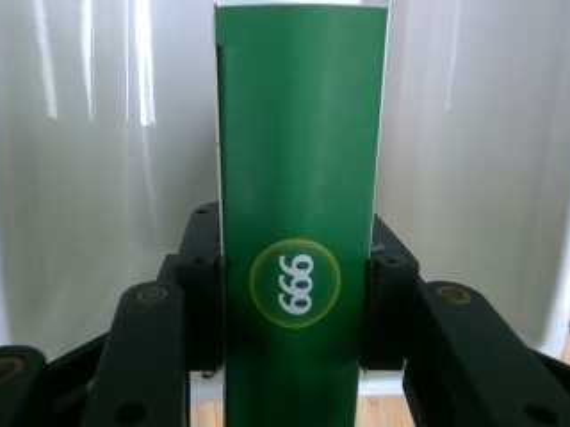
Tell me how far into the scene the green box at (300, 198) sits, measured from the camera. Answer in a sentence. It's roughly 73 millimetres from the lens.
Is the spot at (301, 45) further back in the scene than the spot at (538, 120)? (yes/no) No.
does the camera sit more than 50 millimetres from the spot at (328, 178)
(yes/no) Yes.
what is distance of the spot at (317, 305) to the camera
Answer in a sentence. The depth is 78 millimetres.
